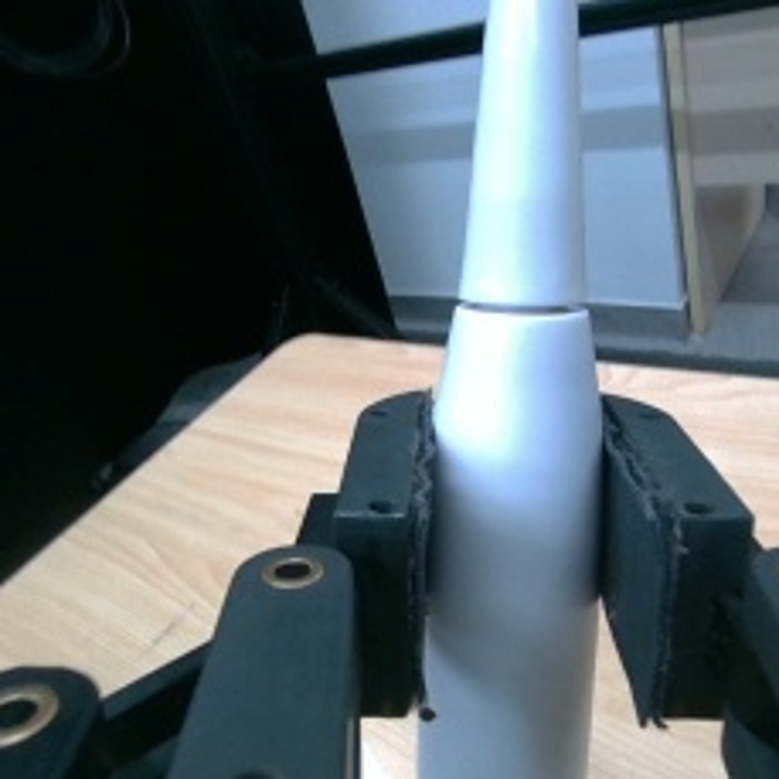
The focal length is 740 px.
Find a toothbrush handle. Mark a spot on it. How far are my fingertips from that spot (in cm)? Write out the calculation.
Where the fingertips would meet: pixel (506, 450), depth ≈ 11.2 cm
Toothbrush handle: pixel (511, 494), depth ≈ 8.8 cm
Ahead = object depth − fingertip depth = 8.8 − 11.2 = -2.4 cm
Right of the fingertips ≈ -0.1 cm
Down from the fingertips ≈ 0.4 cm
Straight-line distance = √(ahead² + right² + down²) = √((-2.4)² + (-0.1)² + 0.4²) = 2.4 cm
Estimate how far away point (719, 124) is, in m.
1.214
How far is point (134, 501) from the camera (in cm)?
49.9
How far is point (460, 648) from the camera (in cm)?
9.3
